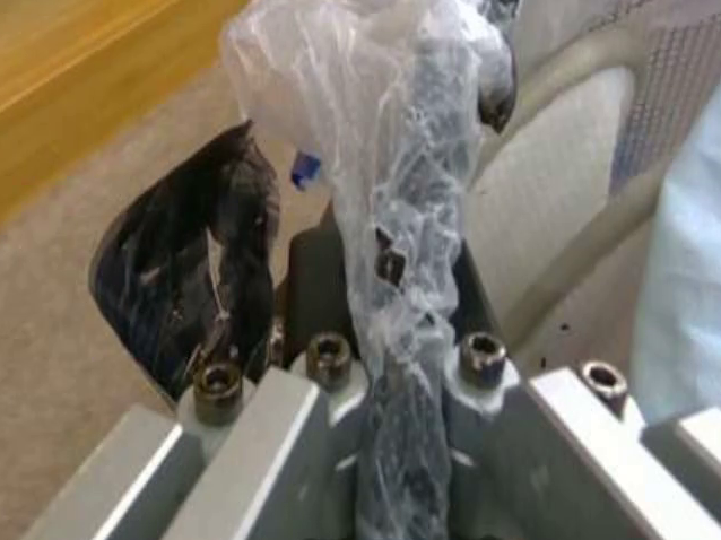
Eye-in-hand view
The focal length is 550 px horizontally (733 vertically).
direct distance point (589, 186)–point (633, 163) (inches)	0.6
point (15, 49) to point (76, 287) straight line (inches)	7.0
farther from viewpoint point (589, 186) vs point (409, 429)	point (589, 186)
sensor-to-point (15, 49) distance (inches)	18.9
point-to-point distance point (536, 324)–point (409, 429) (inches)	3.9
